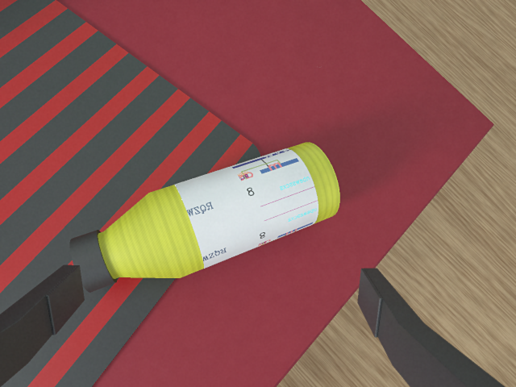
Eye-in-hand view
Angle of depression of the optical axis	69 degrees
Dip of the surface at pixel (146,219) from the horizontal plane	28 degrees
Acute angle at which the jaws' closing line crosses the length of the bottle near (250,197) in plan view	24 degrees
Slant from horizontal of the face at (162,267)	57 degrees
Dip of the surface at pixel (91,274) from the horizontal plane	35 degrees
